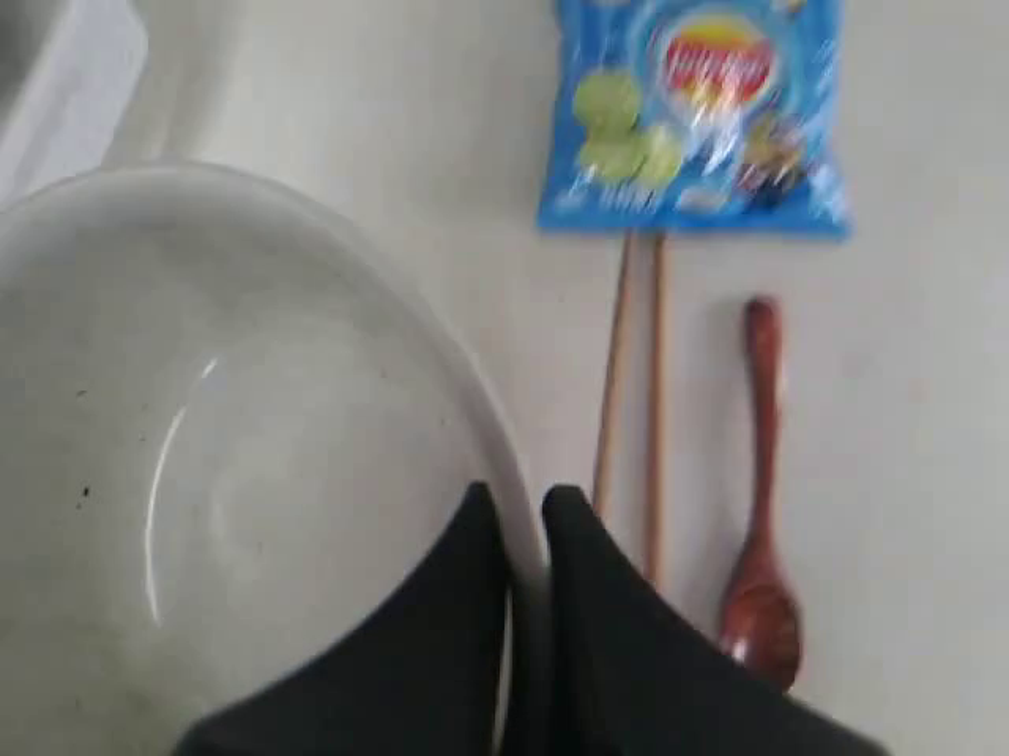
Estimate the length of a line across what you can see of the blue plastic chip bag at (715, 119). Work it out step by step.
Real span: about 10.9 cm
Edge pixels: (554, 119), (831, 119)
Apparent span = 831 - 554 = 277 px
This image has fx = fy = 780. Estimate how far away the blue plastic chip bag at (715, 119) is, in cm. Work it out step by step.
Distance from the camera = focal length * real span / apparent span = 780 * 10.9 / 277 = 30.7 cm
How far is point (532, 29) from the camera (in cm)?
31.4
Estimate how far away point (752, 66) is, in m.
0.297
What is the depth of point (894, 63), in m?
0.335
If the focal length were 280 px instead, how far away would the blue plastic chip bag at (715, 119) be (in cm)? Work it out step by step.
Distance from the camera = focal length * real span / apparent span = 280 * 10.9 / 277 = 11.0 cm
